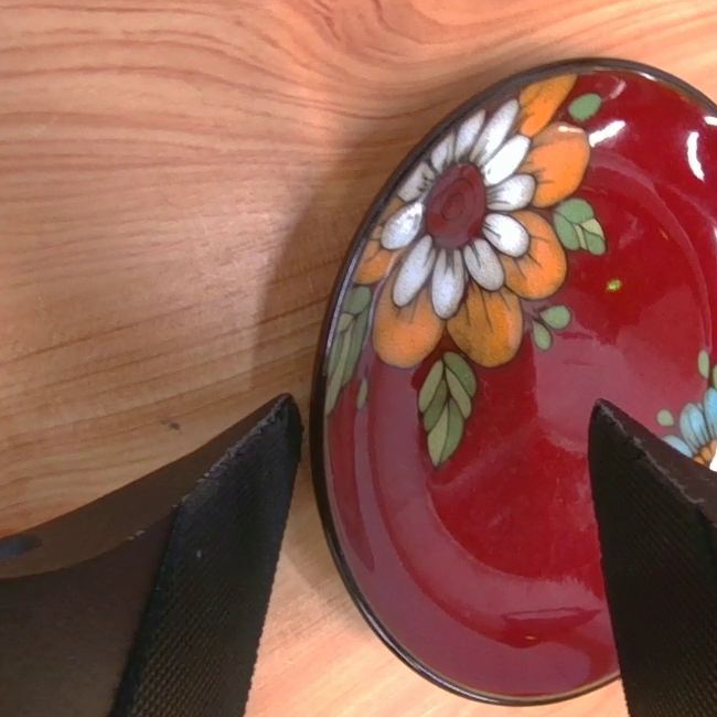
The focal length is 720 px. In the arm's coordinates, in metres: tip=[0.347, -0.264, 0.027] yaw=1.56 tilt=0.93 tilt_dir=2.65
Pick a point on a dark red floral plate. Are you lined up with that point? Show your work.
Dark red floral plate: at (555, 353)
Going straight down, the gripper lands at: (410, 407)
Offset right in the picture ≈ 0.043 m
Offset up in the picture ≈ 0.009 m
Picture right, in the arm's axes = (cos(yaw), sin(yaw)) = (cos(1.56), sin(1.56)) = (0.011, 1.000)
Picture up, in the arm's axes = (-sin(yaw), cos(yaw)) = (-1.000, 0.011)
Move = offset right × picture right + offset up × picture up = 0.043 × (0.011, 1.000) + 0.009 × (-1.000, 0.011) = (-0.009, 0.043) m
Goal = tip + move = (0.347, -0.264) + (-0.009, 0.043) = (0.338, -0.221) m
Length of the move = √((-0.009)² + 0.043²) = 0.044 m
Lined up (within 0.02 m)? 0.044 ≥ 0.02, so no
